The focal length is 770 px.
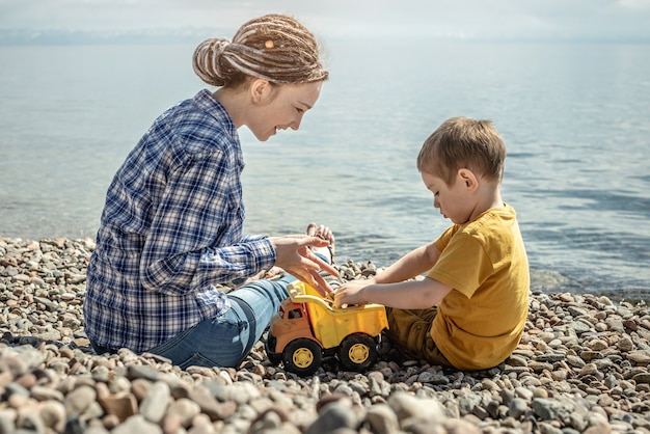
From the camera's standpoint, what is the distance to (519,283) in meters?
4.24

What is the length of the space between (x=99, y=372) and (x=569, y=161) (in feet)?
45.8

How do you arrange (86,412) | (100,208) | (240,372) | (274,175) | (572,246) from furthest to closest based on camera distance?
(274,175)
(100,208)
(572,246)
(240,372)
(86,412)

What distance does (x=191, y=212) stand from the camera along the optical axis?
3781 millimetres

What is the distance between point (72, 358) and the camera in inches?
137

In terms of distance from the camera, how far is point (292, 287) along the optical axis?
14.3ft

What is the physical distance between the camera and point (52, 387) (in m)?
2.72

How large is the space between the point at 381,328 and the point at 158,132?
1.63m

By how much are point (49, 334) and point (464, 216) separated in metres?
2.78

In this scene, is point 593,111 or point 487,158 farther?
point 593,111

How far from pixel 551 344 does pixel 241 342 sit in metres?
1.99

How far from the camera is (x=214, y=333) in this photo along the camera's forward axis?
412 cm

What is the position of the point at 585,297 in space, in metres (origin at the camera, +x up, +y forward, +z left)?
(-0.67, 6.38, -2.15)

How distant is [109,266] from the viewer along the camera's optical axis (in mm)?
4023

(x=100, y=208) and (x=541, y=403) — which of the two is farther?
(x=100, y=208)

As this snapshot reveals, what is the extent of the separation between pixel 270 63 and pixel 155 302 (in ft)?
4.54

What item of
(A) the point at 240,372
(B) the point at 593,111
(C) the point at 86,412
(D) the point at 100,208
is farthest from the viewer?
(B) the point at 593,111

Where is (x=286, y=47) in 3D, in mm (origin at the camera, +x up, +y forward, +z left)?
(903, 4098, 207)

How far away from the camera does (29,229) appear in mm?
10258

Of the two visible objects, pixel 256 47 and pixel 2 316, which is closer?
pixel 256 47

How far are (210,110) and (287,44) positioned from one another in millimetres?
545

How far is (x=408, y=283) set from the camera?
4.11m

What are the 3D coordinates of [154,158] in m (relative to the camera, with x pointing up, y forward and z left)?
(0.29, 3.85, 0.85)
